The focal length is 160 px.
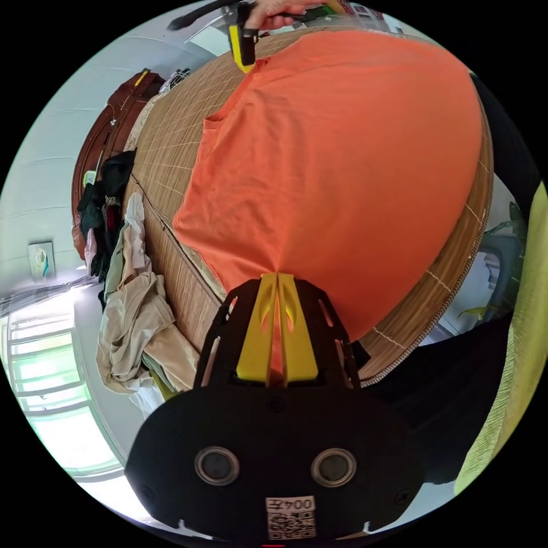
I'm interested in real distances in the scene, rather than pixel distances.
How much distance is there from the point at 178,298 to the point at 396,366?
502 millimetres

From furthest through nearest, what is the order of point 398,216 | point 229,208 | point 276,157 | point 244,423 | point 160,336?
point 160,336 > point 229,208 > point 276,157 > point 398,216 > point 244,423

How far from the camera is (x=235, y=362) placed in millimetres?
64

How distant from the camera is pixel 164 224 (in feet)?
1.409

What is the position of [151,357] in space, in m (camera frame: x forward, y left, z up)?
(0.366, 0.372, -0.234)

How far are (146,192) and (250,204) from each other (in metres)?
0.720

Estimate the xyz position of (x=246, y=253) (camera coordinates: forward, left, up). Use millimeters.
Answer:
(233, 41, 38)

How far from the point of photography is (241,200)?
23.7 cm

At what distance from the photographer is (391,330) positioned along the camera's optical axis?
0.434ft

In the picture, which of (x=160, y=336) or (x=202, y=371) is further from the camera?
(x=160, y=336)

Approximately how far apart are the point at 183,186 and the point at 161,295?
0.346 m

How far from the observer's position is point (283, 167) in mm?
188

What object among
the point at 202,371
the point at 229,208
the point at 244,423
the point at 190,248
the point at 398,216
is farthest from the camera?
the point at 190,248

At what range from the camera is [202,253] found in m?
0.300

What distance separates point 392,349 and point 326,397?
0.460 feet

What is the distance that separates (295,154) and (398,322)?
0.232 m

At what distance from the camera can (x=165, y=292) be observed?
1.525 ft

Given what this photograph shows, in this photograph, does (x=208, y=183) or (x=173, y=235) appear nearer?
(x=208, y=183)

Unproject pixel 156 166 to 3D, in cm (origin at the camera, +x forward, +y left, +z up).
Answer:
(49.5, 52.9, 50.3)

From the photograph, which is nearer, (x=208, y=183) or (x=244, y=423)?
(x=244, y=423)

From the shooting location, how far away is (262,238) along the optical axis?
21.7 centimetres

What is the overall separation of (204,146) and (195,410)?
46.4cm

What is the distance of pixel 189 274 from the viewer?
365 millimetres
